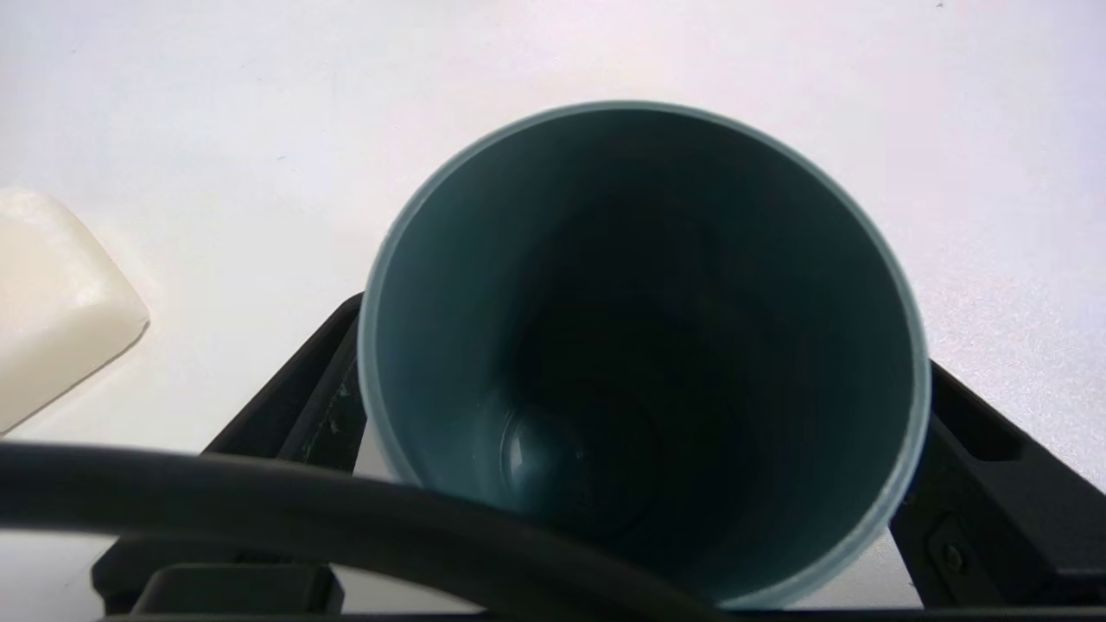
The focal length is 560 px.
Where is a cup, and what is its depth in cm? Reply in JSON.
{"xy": [750, 390], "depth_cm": 11.1}
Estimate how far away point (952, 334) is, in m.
0.186
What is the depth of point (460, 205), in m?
0.086
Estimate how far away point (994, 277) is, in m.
0.196
